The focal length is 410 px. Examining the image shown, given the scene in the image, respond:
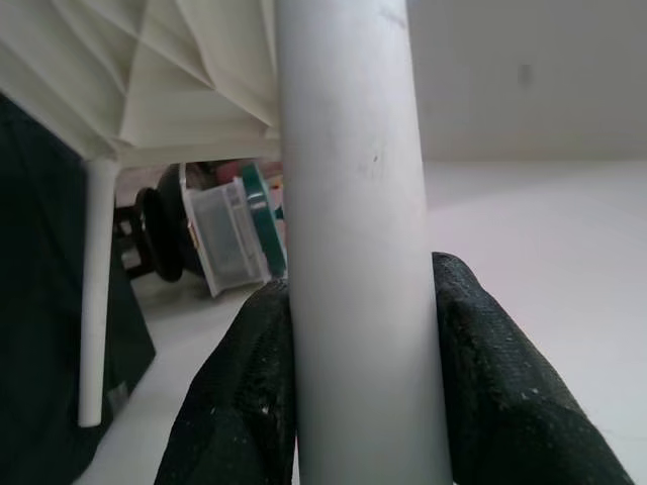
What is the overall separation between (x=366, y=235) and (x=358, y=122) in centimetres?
1.9

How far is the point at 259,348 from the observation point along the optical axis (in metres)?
0.07

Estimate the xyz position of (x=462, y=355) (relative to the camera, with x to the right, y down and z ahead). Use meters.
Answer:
(0.022, 0.018, 0.064)

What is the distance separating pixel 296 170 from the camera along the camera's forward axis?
0.232ft

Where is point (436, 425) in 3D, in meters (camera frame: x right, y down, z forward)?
(0.019, 0.031, 0.068)

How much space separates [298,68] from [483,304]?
52mm

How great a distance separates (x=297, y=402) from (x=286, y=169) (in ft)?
0.14

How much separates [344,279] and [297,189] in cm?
1.7

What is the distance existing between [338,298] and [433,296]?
1.7 cm

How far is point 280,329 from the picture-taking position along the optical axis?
7.1 cm

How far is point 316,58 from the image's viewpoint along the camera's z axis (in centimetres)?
7.0

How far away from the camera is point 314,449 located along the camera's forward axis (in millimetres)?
70

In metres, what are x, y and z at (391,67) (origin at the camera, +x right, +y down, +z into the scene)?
(0.012, -0.030, 0.072)

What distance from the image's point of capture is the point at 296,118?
0.07 m

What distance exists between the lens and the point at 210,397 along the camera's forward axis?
0.06m

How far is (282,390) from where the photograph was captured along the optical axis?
0.212 feet

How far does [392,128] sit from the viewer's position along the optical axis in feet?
0.23
